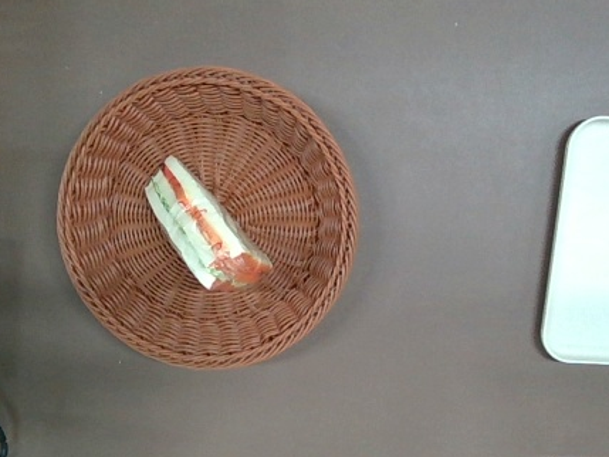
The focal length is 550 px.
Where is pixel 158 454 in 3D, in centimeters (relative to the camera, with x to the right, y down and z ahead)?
(-16.9, 26.2, 61.4)

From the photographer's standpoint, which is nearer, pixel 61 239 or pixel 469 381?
pixel 61 239

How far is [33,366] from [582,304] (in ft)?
2.018

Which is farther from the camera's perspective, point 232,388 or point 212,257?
point 232,388

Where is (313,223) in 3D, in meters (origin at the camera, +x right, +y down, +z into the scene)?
(0.009, -0.005, 0.578)

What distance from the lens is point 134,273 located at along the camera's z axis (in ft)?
1.893

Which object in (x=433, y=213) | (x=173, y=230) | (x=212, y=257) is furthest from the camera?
(x=433, y=213)

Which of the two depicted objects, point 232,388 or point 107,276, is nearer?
point 107,276

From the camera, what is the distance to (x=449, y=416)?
61.9 cm

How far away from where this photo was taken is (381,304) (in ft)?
1.985

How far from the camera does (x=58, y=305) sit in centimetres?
59.4

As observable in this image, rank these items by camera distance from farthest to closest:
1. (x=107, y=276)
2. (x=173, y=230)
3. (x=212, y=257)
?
1. (x=107, y=276)
2. (x=173, y=230)
3. (x=212, y=257)

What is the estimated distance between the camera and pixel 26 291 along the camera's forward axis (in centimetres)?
59.1

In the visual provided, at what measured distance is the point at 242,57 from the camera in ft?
1.892

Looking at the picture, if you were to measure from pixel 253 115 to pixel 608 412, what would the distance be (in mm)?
517

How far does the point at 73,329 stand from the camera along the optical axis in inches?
23.50

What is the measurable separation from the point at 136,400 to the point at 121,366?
0.043m

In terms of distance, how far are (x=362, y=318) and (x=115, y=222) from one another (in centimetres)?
28.4

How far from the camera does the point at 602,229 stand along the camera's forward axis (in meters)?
0.600

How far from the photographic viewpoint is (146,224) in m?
0.572

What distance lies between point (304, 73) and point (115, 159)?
0.696 ft

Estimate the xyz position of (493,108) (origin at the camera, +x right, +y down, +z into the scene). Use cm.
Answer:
(19.7, -12.4, 58.9)

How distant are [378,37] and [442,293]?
0.278 m
